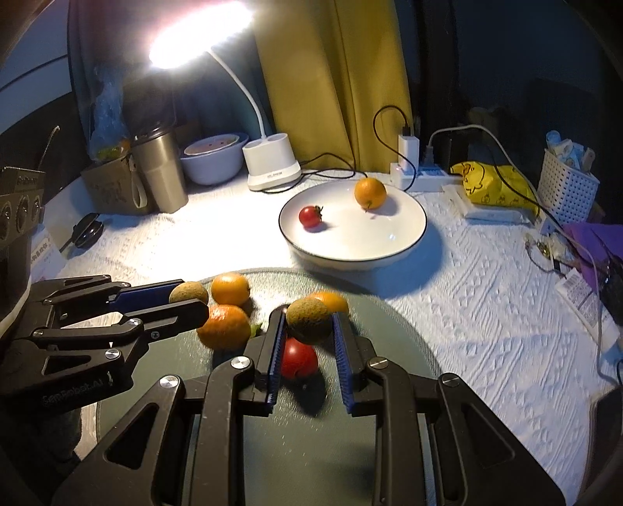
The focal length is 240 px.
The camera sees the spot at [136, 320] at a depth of 0.10 metres.
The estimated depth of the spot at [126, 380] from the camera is 0.07 metres.
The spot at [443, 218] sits 0.30 metres from the camera.
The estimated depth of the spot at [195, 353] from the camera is 0.19 metres.
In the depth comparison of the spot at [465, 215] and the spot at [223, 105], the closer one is the spot at [465, 215].
